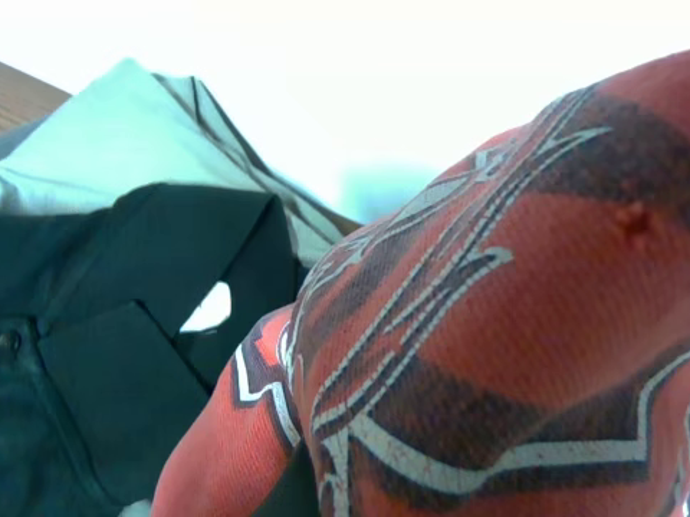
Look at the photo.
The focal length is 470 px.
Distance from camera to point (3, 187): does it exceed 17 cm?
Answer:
yes
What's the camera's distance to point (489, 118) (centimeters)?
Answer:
28.5 cm
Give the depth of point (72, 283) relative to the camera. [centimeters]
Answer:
26.1 cm
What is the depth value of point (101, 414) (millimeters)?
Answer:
246 mm
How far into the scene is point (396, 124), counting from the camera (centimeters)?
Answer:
31.9 cm
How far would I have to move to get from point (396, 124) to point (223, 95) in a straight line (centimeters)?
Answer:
14.0 cm
